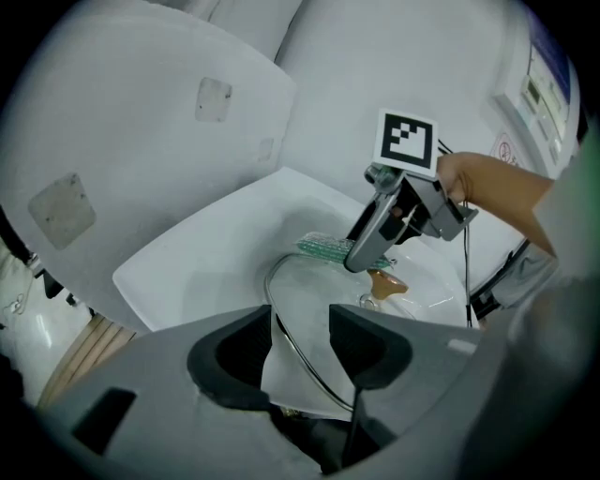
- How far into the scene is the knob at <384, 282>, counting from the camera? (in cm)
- It's roughly 16.4 centimetres from the lens.
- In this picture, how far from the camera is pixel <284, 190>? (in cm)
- Roughly 28.2 centimetres.
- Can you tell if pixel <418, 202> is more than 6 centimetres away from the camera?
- yes
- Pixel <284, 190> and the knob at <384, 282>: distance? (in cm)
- The distance is about 24.2 centimetres.
